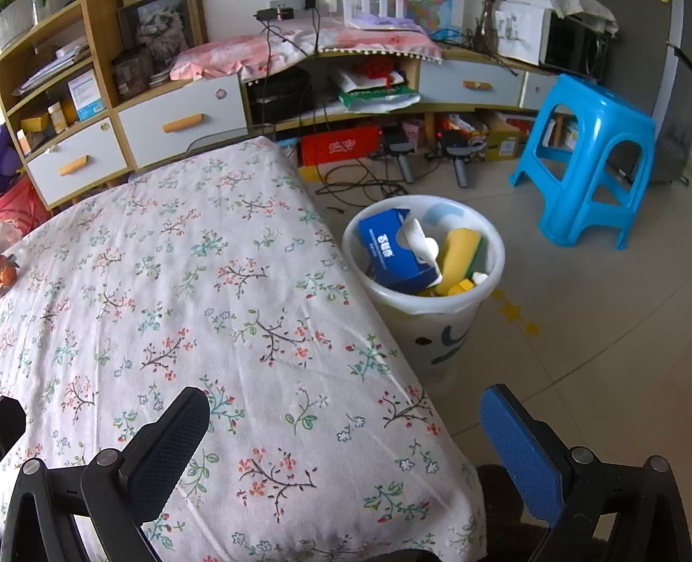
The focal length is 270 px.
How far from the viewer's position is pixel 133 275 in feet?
0.916

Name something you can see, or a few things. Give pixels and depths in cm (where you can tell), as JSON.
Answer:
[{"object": "bin", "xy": [493, 241], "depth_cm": 32.9}, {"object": "glossy blue cardboard box", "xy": [389, 250], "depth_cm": 33.3}, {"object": "stool", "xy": [593, 159]}, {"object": "table", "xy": [172, 281], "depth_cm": 27.3}, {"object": "soft sponge", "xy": [460, 255], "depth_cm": 33.1}, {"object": "floor", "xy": [596, 328], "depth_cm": 55.4}]

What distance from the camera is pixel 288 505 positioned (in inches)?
6.11

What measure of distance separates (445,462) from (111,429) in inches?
10.19

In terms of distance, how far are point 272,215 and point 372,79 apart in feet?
2.589

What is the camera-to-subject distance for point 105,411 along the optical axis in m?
0.178

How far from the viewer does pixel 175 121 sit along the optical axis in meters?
0.698

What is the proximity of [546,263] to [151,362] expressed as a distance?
88.2 centimetres

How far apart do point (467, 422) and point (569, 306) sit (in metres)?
0.424

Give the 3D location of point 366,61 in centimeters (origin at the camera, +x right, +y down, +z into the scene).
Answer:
(7.5, -78.1, 79.4)

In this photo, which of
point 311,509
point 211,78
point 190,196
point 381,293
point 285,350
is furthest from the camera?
point 211,78

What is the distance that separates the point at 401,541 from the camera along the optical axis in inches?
5.90

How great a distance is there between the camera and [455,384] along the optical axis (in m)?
0.512

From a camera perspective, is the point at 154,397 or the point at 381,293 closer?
the point at 154,397

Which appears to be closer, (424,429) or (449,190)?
(424,429)

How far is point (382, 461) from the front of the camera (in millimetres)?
173

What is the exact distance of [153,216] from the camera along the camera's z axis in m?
0.352

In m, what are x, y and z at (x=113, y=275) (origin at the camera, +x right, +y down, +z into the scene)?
(-0.278, -0.019, 0.280)
